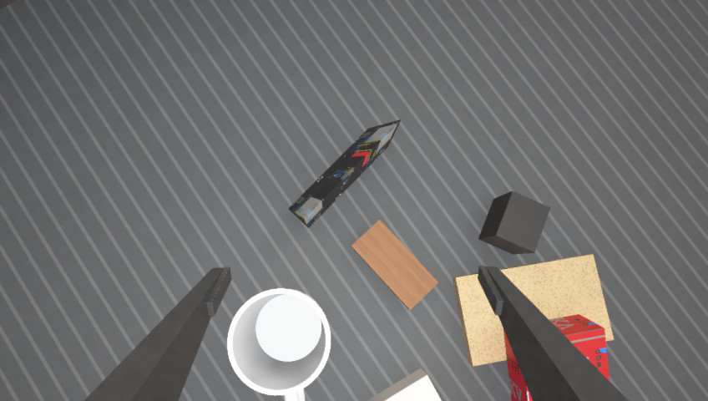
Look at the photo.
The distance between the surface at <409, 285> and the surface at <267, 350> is 13.5cm.
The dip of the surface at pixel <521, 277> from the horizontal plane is 0°.
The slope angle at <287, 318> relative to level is 0°.
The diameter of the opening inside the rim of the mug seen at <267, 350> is 6.6cm.
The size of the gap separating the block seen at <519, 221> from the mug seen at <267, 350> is 15.4cm.
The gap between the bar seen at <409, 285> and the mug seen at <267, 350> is 5.5cm.
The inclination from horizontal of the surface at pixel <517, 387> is 90°.
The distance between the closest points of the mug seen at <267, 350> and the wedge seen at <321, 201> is 5.2cm.
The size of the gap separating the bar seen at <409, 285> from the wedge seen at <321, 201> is 3.9cm.
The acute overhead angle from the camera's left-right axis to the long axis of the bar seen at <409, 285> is 47°.
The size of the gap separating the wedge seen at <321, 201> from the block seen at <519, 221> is 11.1cm.
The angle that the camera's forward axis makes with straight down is 10°.
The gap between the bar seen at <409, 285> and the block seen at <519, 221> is 5.7cm.
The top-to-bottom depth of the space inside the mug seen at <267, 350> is 7.0cm.
